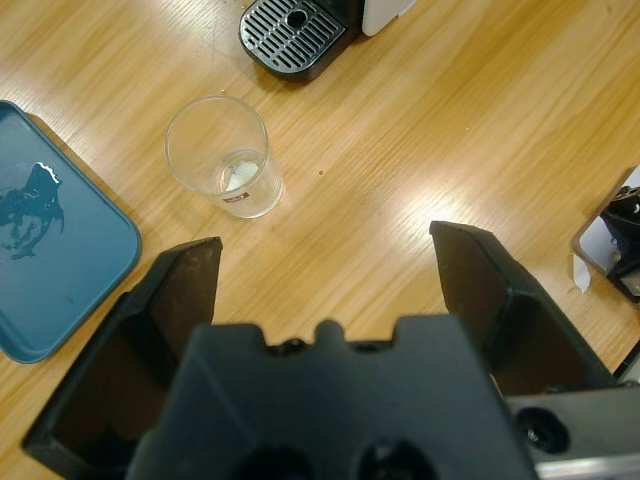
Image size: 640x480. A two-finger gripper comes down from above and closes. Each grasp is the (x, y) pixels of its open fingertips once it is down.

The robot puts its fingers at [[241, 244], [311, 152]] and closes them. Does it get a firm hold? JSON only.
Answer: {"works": false, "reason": "slips"}

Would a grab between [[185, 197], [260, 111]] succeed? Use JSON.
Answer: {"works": true}

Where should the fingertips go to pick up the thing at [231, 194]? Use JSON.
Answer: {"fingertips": [[181, 193], [272, 120]]}

